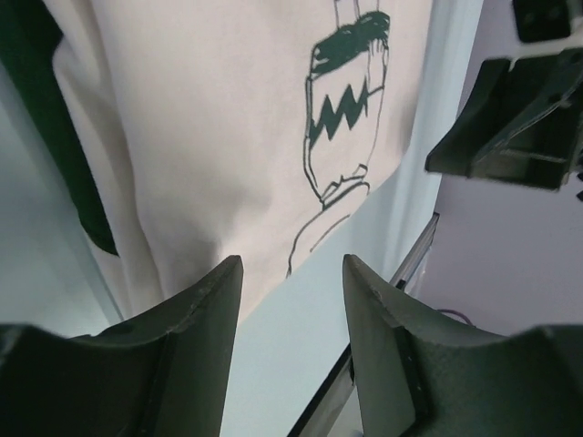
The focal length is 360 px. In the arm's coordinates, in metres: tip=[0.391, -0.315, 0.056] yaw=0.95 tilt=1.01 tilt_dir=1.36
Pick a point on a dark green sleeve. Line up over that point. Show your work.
Dark green sleeve: pixel (31, 35)
Where the gripper would land: (242, 240)
Error right in the picture ≈ -0.053 m
Error up in the picture ≈ 0.085 m
Picture right, in the arm's axes = (cos(yaw), sin(yaw)) = (cos(0.95), sin(0.95)) = (0.582, 0.813)
Picture up, in the arm's axes = (-sin(yaw), cos(yaw)) = (-0.813, 0.582)
Move = error right × picture right + error up × picture up = -0.053 × (0.582, 0.813) + 0.085 × (-0.813, 0.582) = (-0.100, 0.006) m
New position = tip + move = (0.391, -0.315) + (-0.100, 0.006) = (0.291, -0.309) m
Distance to move = √((-0.100)² + 0.006²) = 0.100 m
Lined up already (within 0.02 m)? 0.100 ≥ 0.02, so no
